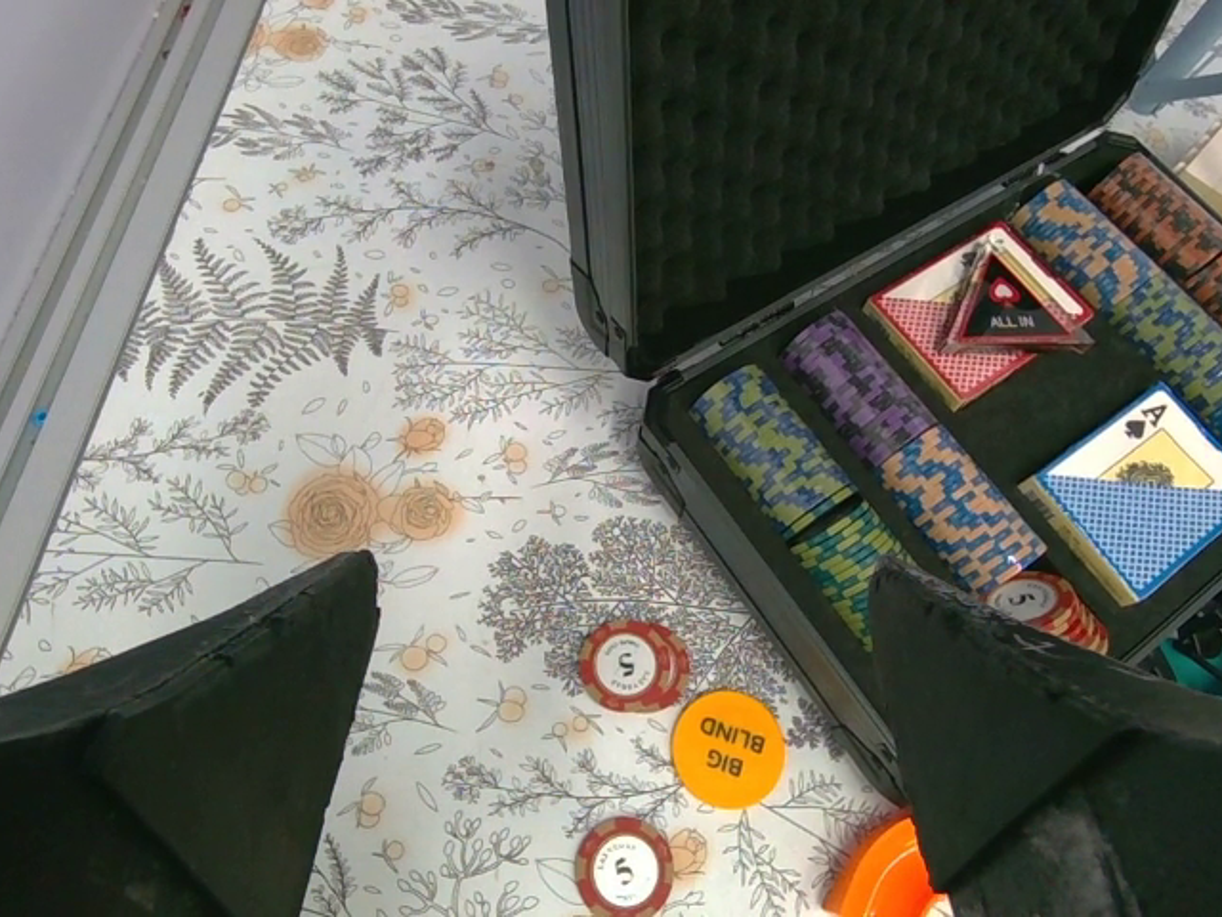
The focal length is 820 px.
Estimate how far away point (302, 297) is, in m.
0.42
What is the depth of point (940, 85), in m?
0.37
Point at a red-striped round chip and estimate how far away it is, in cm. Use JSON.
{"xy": [627, 860], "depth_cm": 33.2}
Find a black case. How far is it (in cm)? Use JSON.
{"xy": [806, 138], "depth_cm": 34.1}
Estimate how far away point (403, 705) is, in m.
0.35
